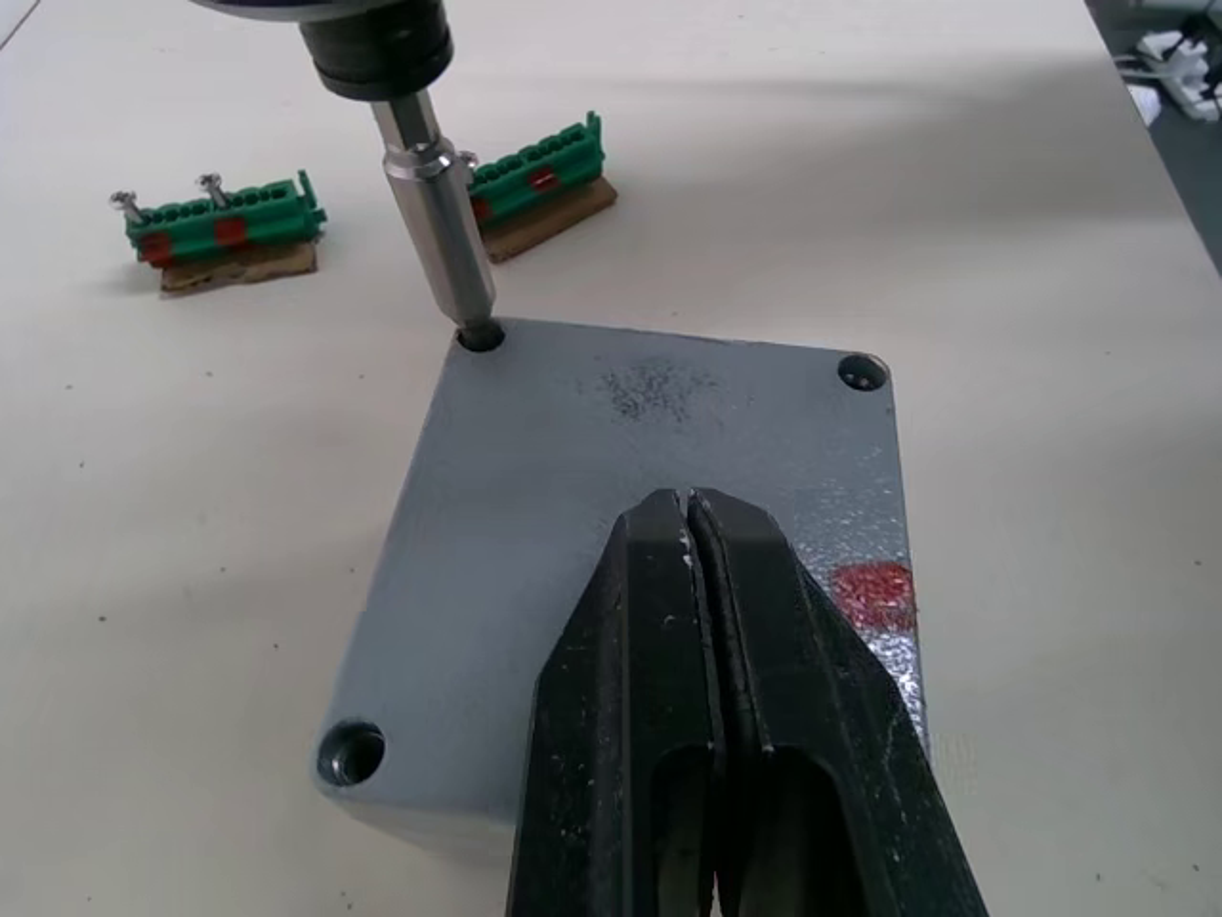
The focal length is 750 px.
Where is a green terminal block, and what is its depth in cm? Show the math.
Position in the image: (516, 182)
Edge pixels: (527, 148), (551, 197)
Size in pixels = sqrt((551 - 527)^2 + (197 - 148)^2) = 55 px
Physical size: about 1.5 cm
Distance from the camera = focal length * physical size / size in pixels = 750 * 1.5 / 55 = 20.5 cm
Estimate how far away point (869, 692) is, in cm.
6.4
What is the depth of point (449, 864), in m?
0.130
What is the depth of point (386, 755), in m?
0.089
